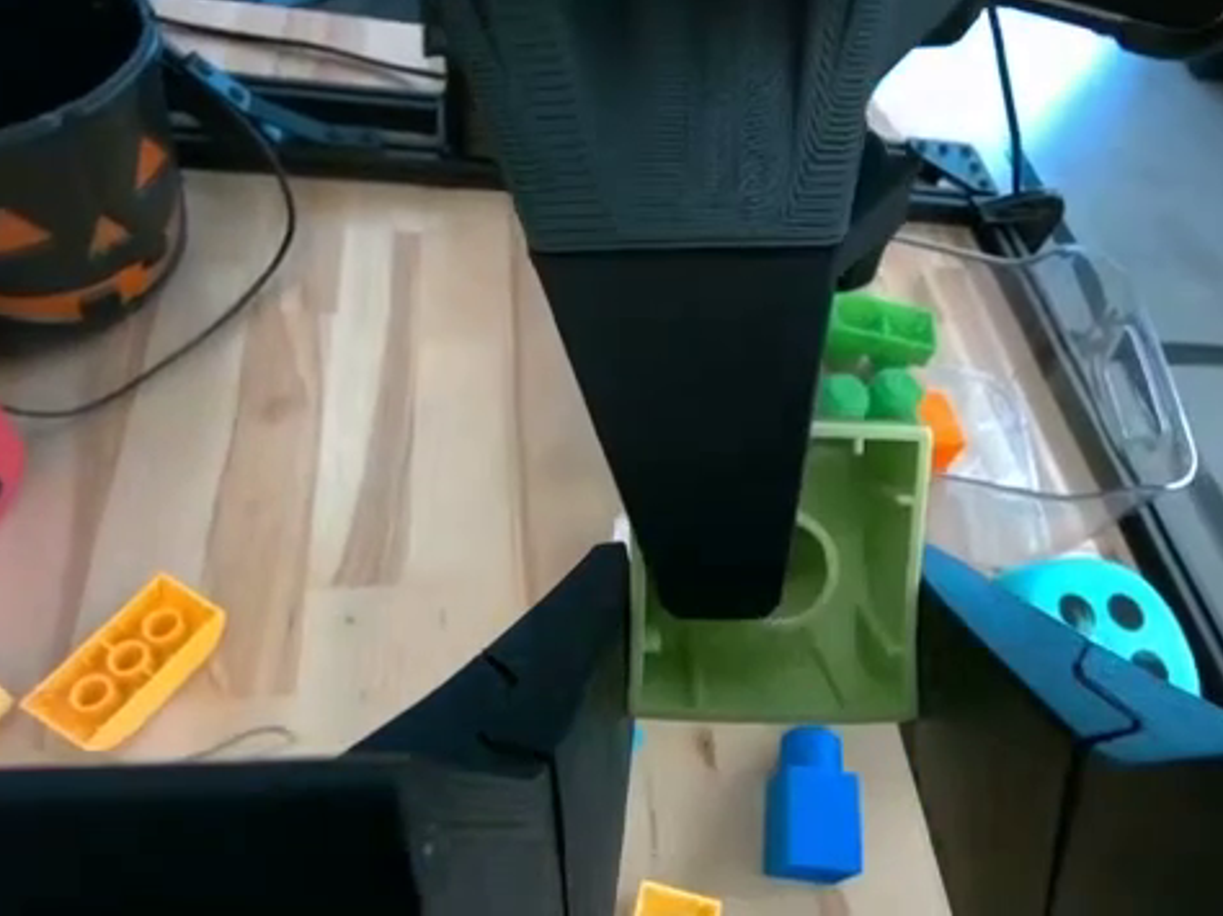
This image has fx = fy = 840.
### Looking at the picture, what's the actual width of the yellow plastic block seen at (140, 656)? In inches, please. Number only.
1.5

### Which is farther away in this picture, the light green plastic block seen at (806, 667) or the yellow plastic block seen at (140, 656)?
yellow plastic block

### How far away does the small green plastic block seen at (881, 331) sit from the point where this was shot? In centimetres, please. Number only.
49.5

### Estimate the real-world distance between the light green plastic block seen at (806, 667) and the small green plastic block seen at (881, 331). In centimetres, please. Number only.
42.4

